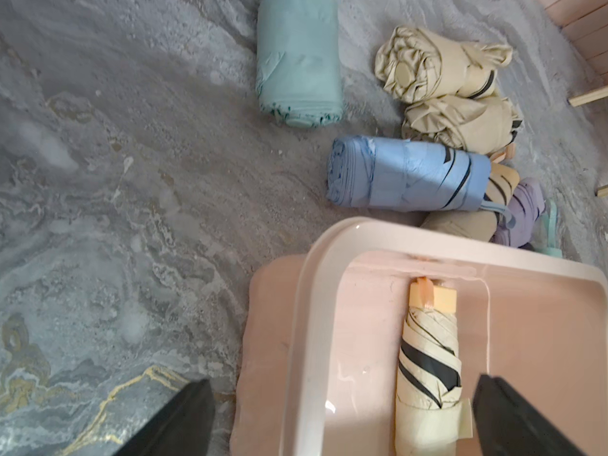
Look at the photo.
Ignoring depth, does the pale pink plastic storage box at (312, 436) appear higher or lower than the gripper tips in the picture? In the picture, the pale pink plastic storage box at (312, 436) appears lower than the gripper tips.
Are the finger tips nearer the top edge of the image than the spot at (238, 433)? Yes.
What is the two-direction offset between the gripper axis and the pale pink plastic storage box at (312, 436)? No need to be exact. 0.01 m left and 0.03 m down to line up with the pale pink plastic storage box at (312, 436).
